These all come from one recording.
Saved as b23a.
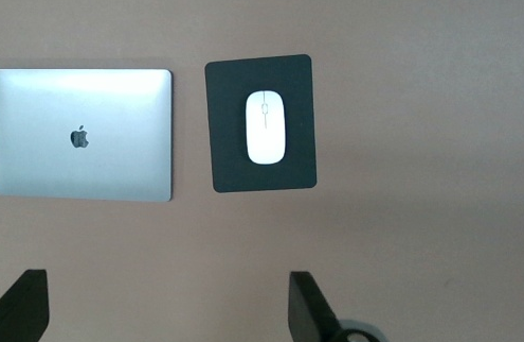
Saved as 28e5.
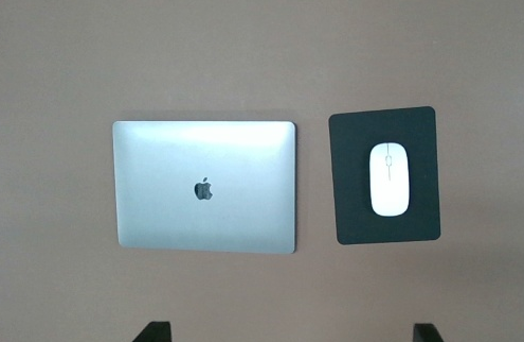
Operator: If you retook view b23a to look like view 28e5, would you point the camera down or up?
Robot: up
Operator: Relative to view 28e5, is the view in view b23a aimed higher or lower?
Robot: lower
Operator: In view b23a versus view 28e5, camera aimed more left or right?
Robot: right
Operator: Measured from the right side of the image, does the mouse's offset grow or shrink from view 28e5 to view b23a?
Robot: grow
